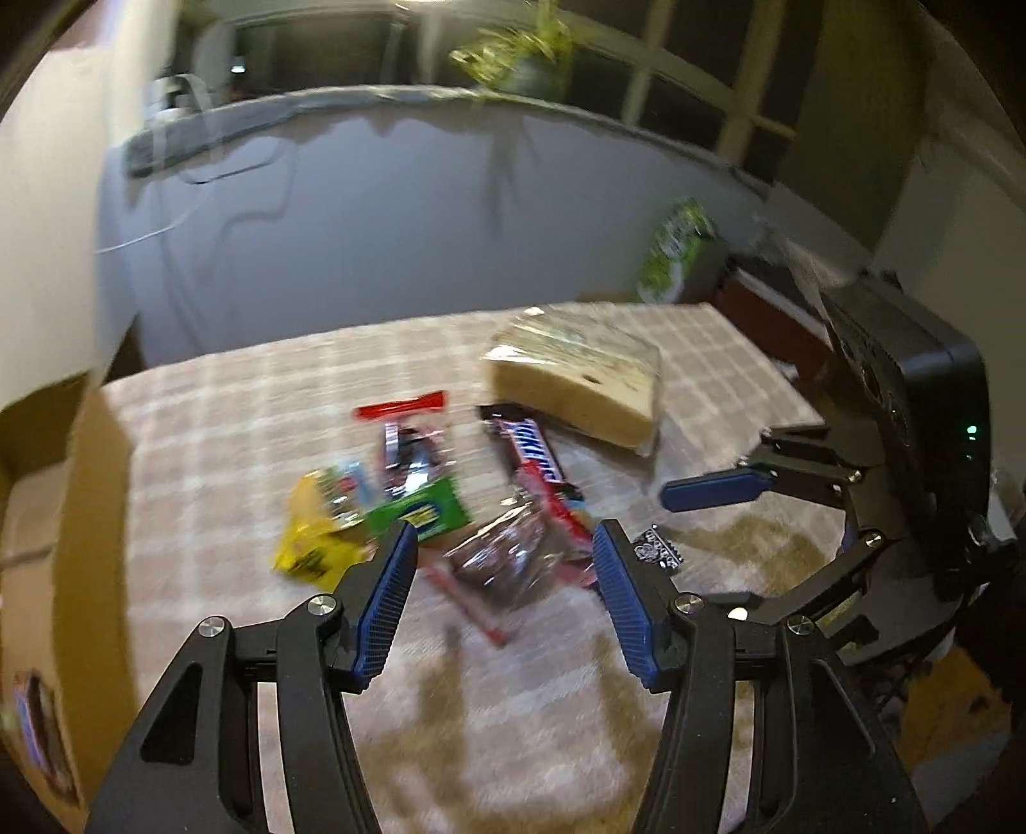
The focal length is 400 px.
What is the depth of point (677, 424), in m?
0.284
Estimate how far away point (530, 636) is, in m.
0.164
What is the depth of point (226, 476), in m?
0.186
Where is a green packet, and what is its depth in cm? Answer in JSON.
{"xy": [436, 510], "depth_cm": 17.6}
